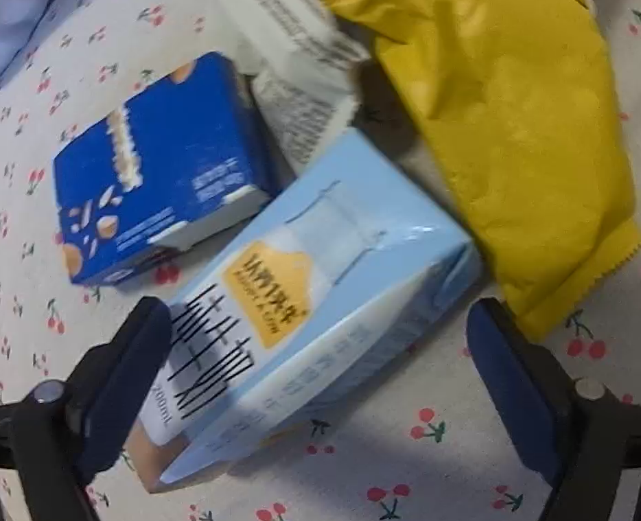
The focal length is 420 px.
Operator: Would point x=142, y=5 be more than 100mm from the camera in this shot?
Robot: yep
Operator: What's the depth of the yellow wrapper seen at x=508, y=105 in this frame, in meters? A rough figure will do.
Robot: 0.10m
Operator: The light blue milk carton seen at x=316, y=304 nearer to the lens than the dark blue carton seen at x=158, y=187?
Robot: yep
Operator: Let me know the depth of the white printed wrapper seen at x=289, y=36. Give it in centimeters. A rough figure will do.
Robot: 12cm
